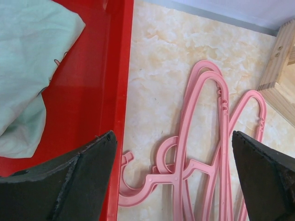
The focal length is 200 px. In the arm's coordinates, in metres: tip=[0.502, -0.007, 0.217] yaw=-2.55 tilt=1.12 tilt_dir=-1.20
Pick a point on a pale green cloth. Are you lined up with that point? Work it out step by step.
Pale green cloth: pixel (11, 83)
Going straight down, the gripper lands at: (125, 144)
Gap right in the picture ≈ -0.149 m
Gap up in the picture ≈ 0.070 m
Picture right, in the arm's axes = (cos(yaw), sin(yaw)) = (cos(-2.55), sin(-2.55)) = (-0.830, -0.558)
Picture up, in the arm's axes = (-sin(yaw), cos(yaw)) = (0.558, -0.830)
Move = gap right × picture right + gap up × picture up = -0.149 × (-0.830, -0.558) + 0.070 × (0.558, -0.830) = (0.163, 0.025) m
Goal = tip + move = (0.502, -0.007) + (0.163, 0.025) = (0.665, 0.018) m
Distance to move = √(0.163² + 0.025²) = 0.165 m
Lined up (within 0.02 m)? 0.165 ≥ 0.02, so no
